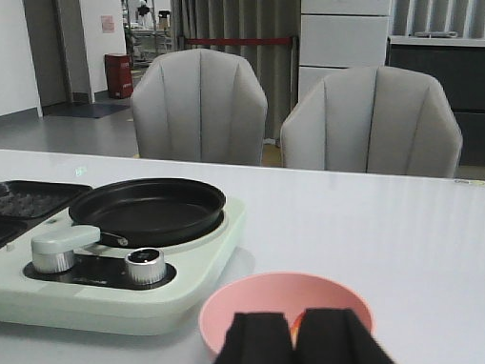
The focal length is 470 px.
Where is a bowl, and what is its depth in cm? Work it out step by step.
Location: (289, 293)
Edge pixels: (199, 319), (359, 296)
Apparent size = √((359 - 199)² + (319 - 296)²) = 162 px
True size ≈ 13.4 cm
Depth = focal length × true size / apparent size = 470 × 13.4 / 162 = 38.9 cm
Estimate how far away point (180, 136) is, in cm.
179.7
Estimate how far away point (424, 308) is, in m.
0.48
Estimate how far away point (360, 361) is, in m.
0.09
